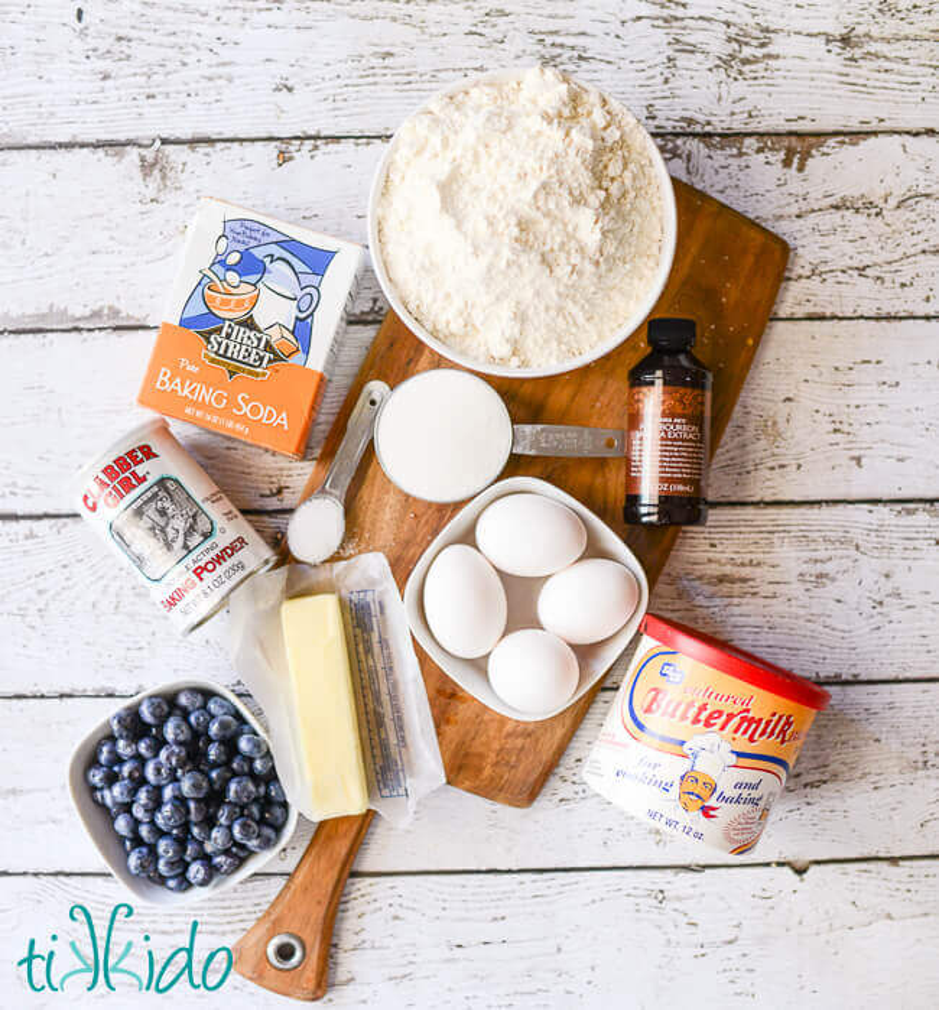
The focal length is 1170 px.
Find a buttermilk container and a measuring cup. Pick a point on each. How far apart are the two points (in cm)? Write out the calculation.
Buttermilk container: pixel (702, 736), depth ≈ 58.2 cm
Measuring cup: pixel (465, 435), depth ≈ 62.7 cm
Difference across the image ≈ 19.3 cm
Depth difference = 62.7 − 58.2 = 4.5 cm
Total distance = √(difference across the image² + depth difference²) = √(19.3² + 4.5²) = 19.8 cm
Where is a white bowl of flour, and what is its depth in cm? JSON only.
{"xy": [522, 224], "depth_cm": 55.7}
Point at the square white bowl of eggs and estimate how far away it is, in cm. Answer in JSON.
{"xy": [526, 598], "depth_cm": 63.6}
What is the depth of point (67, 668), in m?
0.683
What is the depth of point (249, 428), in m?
0.617
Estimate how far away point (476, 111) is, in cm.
57.5
